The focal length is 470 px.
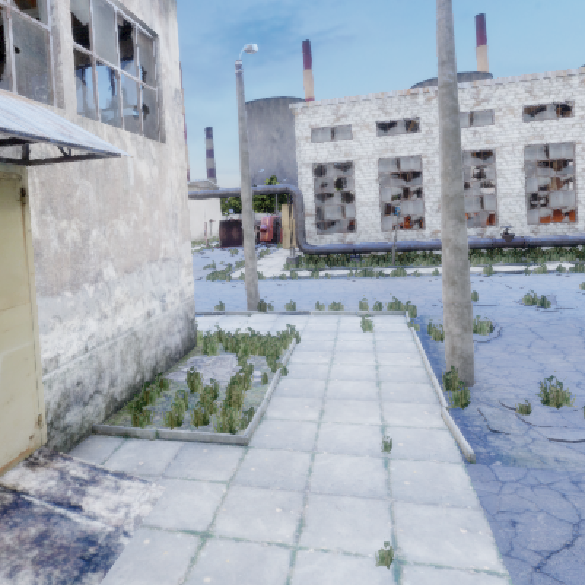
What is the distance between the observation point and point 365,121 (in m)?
32.3

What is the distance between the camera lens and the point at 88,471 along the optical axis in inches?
248

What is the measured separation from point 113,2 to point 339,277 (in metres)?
18.1

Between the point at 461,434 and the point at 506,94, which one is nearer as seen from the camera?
the point at 461,434

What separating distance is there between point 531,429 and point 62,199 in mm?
8062

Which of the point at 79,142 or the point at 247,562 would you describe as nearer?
the point at 79,142

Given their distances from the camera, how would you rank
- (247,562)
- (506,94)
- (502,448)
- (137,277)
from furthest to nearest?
(506,94) → (137,277) → (502,448) → (247,562)

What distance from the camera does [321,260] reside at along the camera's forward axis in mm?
31858

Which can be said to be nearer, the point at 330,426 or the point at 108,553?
the point at 108,553

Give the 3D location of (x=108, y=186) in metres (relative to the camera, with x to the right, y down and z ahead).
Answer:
(-3.45, -2.00, 8.19)

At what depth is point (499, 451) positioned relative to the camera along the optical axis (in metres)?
7.34

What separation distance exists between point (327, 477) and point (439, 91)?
708cm

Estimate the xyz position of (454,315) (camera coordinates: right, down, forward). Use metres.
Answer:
(3.01, 0.36, 9.55)

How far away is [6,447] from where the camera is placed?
5863 millimetres

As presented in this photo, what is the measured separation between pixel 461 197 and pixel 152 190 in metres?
6.41

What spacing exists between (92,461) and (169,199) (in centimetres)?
629

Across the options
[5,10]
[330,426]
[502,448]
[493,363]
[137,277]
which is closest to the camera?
[5,10]

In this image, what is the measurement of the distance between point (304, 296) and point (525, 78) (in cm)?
2260

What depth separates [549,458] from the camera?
715cm

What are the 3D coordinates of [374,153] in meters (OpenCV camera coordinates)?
(5.56, -9.84, 32.67)

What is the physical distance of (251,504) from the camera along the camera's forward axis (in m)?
6.06

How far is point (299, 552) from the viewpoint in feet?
17.3

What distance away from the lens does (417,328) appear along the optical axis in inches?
544
